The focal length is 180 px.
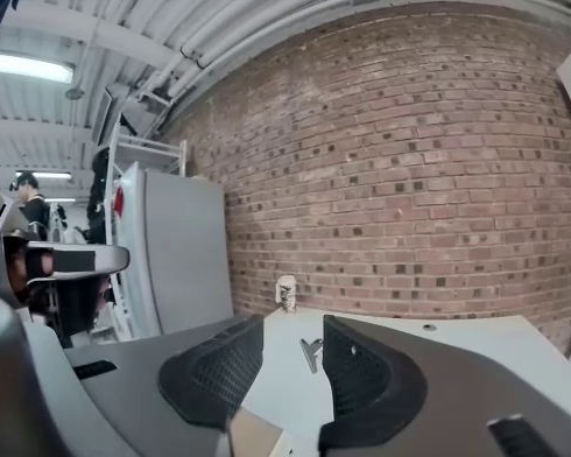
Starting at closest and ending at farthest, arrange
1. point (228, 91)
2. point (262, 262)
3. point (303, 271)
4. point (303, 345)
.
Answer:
1. point (303, 345)
2. point (303, 271)
3. point (262, 262)
4. point (228, 91)

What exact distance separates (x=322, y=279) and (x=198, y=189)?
824mm

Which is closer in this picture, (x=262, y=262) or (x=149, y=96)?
(x=262, y=262)

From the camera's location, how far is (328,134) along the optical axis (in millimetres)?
799

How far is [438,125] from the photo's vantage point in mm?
539

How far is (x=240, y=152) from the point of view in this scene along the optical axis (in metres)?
1.097

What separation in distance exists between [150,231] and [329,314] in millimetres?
924

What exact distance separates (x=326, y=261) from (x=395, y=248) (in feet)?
1.047

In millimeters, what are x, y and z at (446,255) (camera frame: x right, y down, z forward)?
(654, 109, 557)

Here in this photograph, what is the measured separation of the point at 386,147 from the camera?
2.191ft

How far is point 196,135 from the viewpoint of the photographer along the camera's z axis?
1382 mm

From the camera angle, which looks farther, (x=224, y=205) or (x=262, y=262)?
(x=224, y=205)

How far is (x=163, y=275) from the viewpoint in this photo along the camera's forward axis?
728mm

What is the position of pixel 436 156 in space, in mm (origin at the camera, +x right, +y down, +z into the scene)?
(620, -300, 562)

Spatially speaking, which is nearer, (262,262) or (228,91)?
(262,262)

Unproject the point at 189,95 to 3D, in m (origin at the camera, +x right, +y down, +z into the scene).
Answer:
(-1.035, -1.428, 1.501)

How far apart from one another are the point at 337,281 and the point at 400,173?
0.565 metres

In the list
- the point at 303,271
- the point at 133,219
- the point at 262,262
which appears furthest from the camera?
the point at 262,262

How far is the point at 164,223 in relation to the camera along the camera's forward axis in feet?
2.468

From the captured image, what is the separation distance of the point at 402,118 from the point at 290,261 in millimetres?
884

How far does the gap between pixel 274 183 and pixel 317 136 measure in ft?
1.108

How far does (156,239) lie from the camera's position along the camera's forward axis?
71.4 centimetres

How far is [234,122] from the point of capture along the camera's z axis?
3.688 ft
